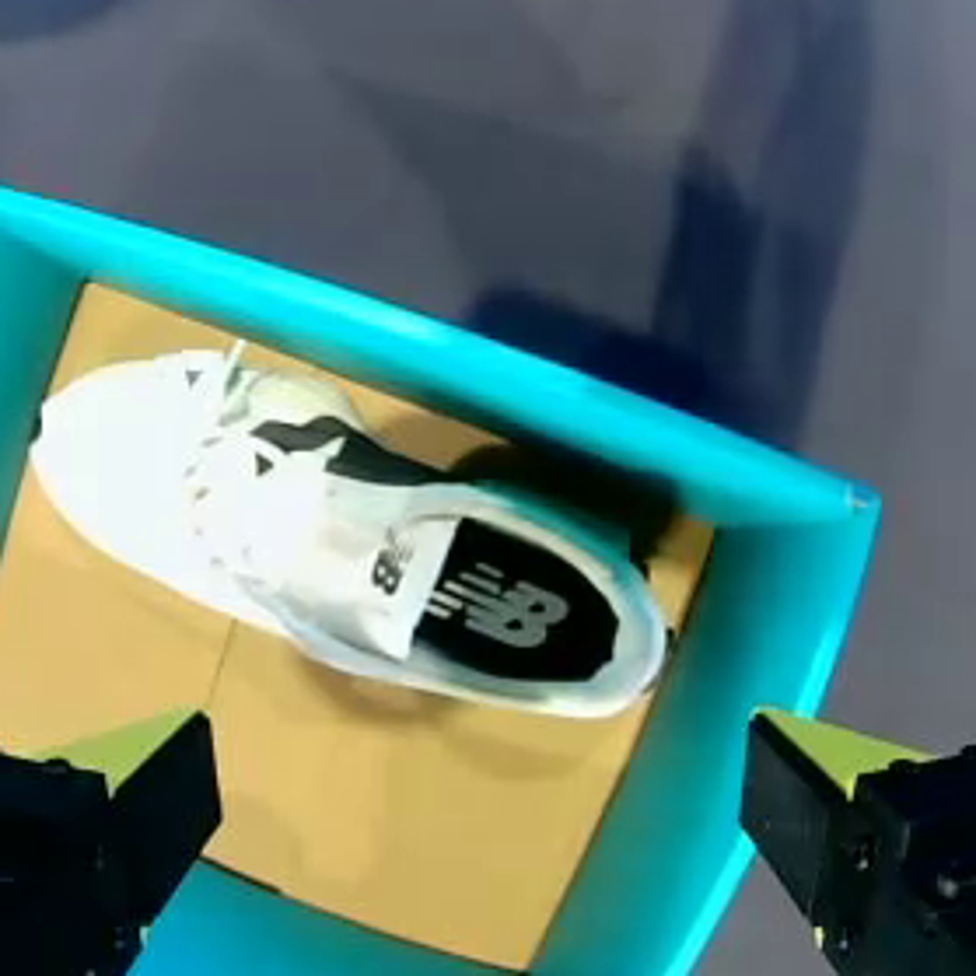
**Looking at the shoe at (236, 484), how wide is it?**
8.0 cm

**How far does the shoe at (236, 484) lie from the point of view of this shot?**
26.9 cm

